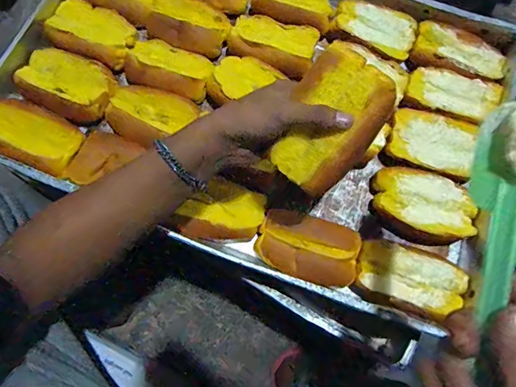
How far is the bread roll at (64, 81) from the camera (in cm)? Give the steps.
Edges: (14, 71), (104, 116)
True size ~ 13.0 cm
Size in pixels = sqrt((104 - 14)**2 + (116 - 71)**2) = 101 px
Focal length ~ 400 px
Distance from the camera = focal length * true size / size in pixels = 400 * 13.0 / 101 = 51.5 cm
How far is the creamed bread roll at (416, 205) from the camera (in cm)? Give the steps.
Edges: (369, 189), (477, 214)
True size ~ 13.2 cm
Size in pixels = sqrt((477 - 369)**2 + (214 - 189)**2) = 111 px
Distance from the camera = focal length * true size / size in pixels = 400 * 13.2 / 111 = 47.6 cm
